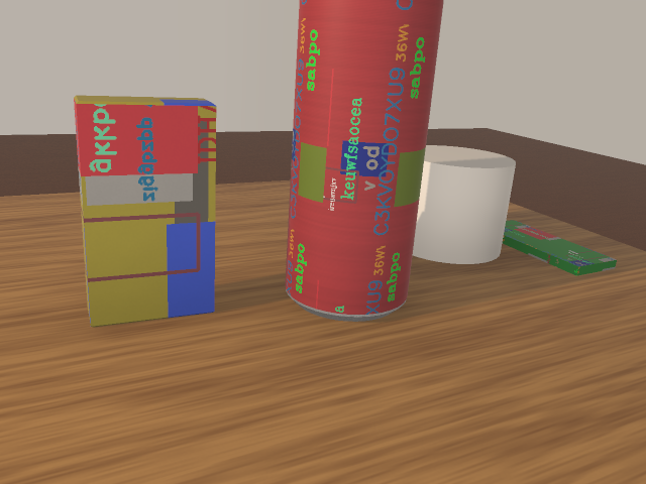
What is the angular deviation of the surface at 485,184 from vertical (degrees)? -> Around 0°
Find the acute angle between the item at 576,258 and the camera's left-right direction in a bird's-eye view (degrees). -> Around 61°
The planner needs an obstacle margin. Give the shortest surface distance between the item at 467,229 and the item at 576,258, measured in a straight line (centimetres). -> Around 0.5 cm
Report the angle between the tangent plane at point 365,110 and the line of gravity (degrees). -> Around 0°
